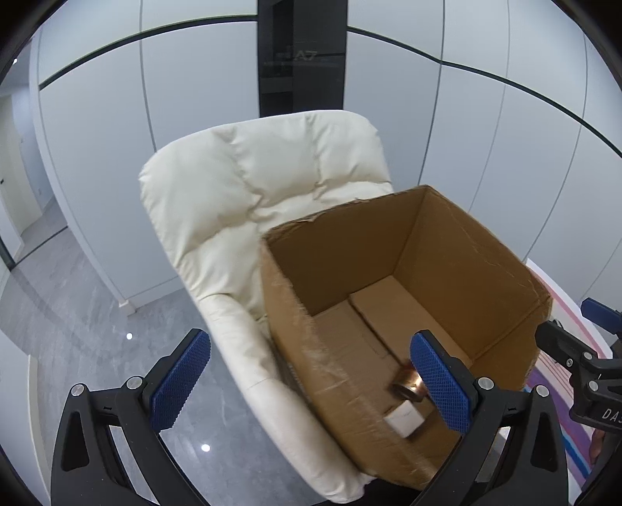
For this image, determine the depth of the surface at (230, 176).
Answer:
Estimated at 14.2 inches.
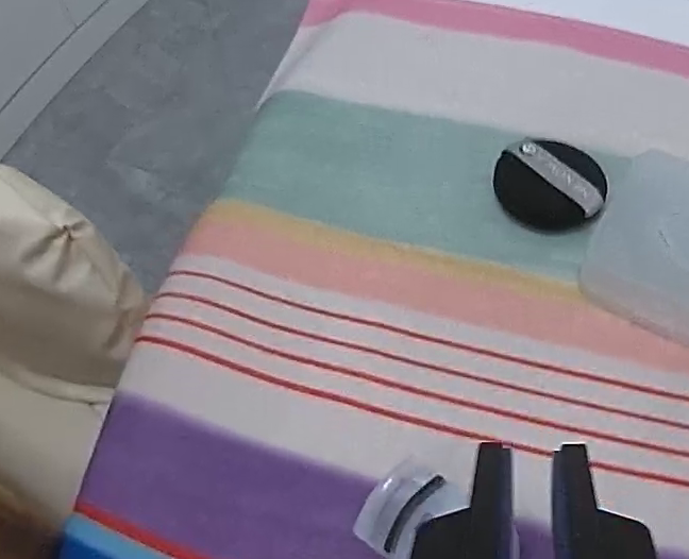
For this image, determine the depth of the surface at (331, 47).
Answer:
Estimated at 15.4 inches.
